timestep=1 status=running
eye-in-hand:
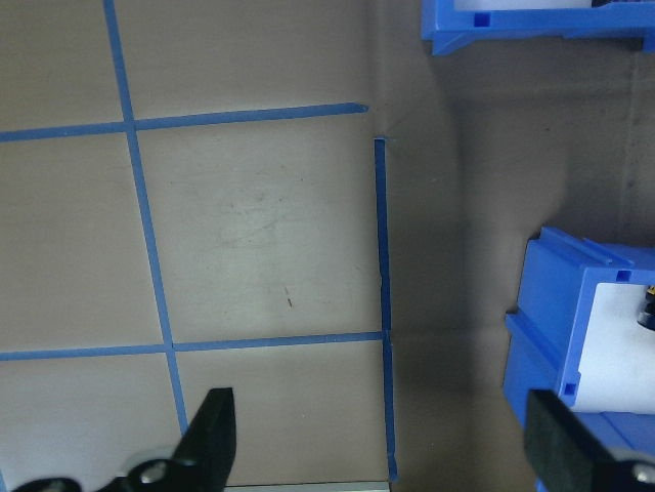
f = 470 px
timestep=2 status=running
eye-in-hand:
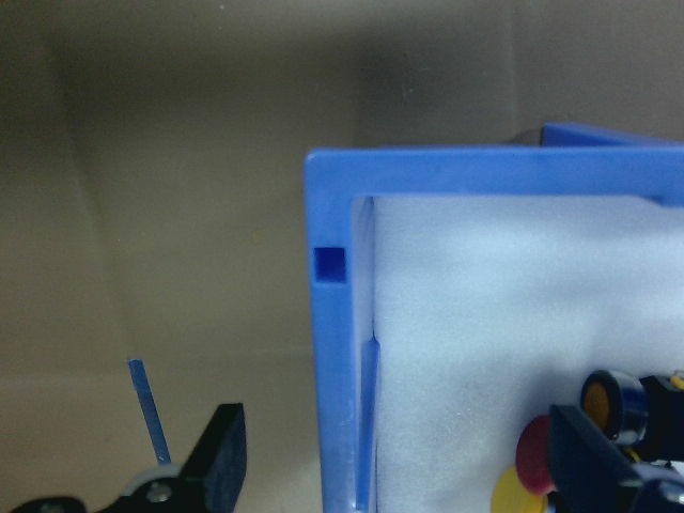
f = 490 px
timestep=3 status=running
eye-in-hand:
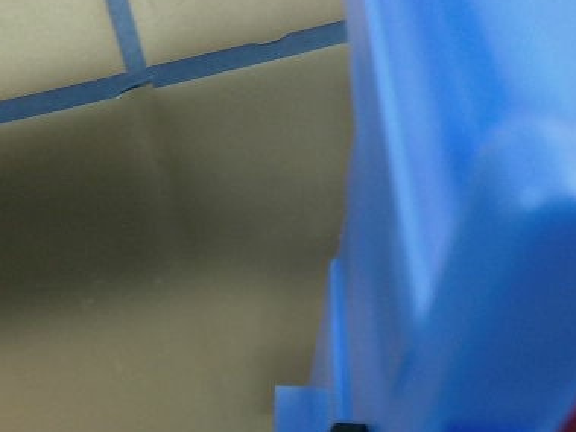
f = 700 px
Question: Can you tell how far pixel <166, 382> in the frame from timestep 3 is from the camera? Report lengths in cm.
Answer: 36.9 centimeters

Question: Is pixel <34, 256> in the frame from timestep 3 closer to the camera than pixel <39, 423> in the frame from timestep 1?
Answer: Yes

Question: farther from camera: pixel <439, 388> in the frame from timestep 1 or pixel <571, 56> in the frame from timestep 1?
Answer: Pixel <439, 388> in the frame from timestep 1

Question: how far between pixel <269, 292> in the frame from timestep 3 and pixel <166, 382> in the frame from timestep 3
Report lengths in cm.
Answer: 7.3 centimeters

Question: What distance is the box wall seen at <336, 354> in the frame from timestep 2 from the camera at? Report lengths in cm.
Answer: 14.0 centimeters

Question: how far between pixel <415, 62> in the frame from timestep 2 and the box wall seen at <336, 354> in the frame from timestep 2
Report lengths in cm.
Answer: 16.6 centimeters

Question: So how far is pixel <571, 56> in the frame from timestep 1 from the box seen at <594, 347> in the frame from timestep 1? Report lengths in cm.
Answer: 28.4 centimeters

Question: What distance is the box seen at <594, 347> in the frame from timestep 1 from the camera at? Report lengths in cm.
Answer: 48.0 centimeters

